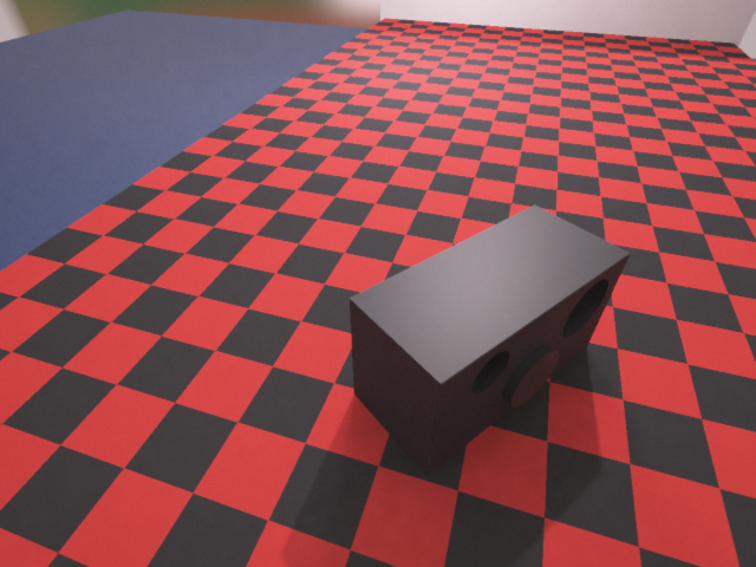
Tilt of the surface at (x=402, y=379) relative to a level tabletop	90°
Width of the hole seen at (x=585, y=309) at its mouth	4cm
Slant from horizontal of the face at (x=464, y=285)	0°
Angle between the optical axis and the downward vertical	49°
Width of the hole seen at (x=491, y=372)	3cm
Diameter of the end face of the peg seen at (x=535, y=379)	4cm
